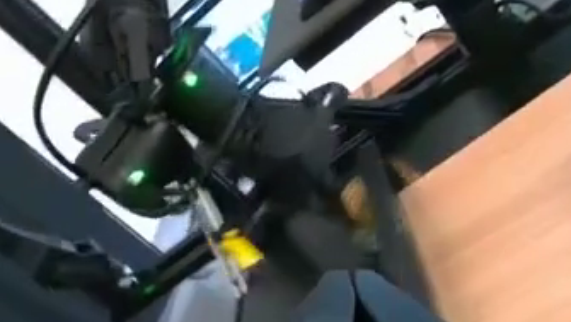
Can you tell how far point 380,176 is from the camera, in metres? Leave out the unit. 0.262
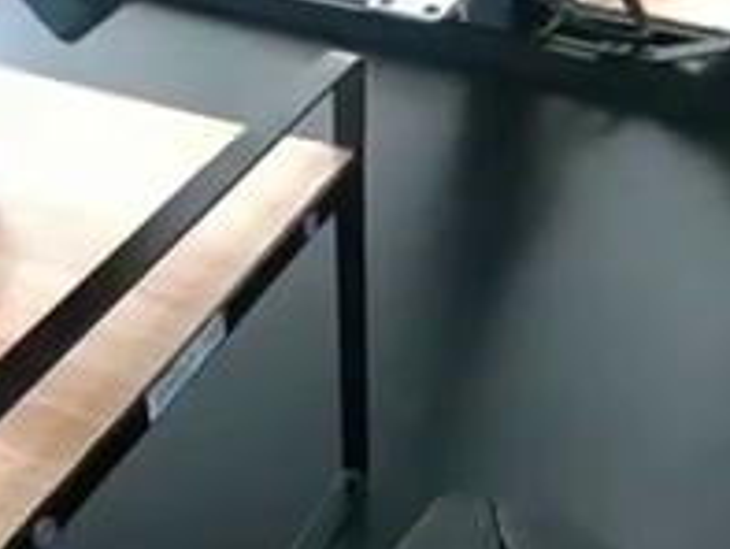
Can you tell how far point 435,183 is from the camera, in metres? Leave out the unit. 0.633
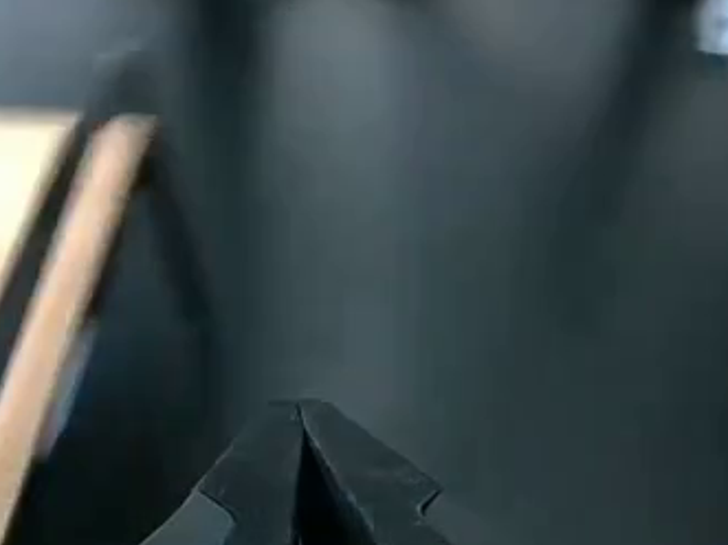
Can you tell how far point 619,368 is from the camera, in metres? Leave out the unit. 0.374
